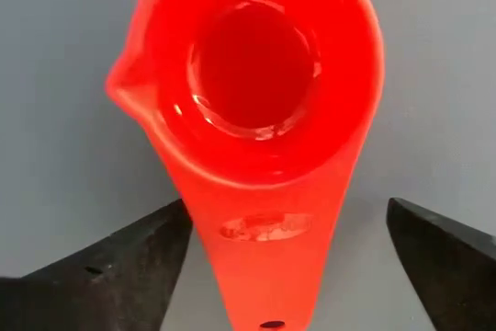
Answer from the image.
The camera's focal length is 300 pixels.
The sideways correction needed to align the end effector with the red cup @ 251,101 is 0.016 metres to the left.
